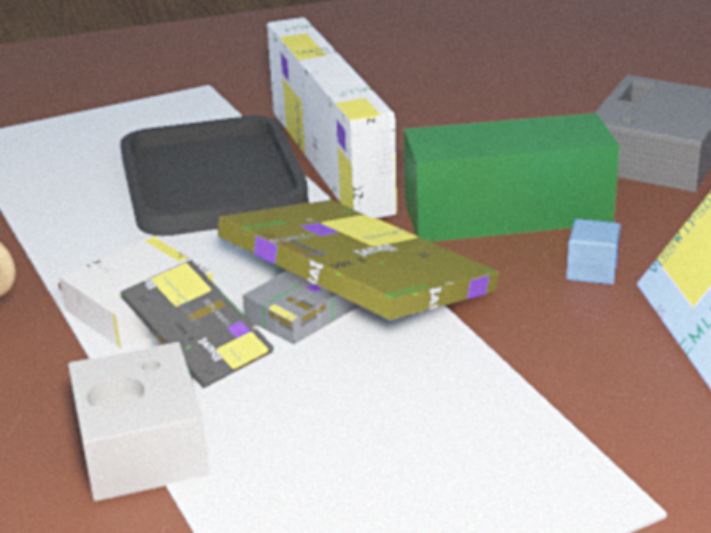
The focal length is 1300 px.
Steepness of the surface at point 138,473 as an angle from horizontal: 90°
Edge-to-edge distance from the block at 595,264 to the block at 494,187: 3.9cm
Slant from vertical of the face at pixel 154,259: 90°
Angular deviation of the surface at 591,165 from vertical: 0°
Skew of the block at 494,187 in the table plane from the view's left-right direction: 8°
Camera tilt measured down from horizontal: 31°
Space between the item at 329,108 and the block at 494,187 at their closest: 0.9cm
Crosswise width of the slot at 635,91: 1.7cm
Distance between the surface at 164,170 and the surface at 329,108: 14.4cm
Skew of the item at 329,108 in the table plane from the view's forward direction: 18°
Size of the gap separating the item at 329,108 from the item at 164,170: 1.0cm
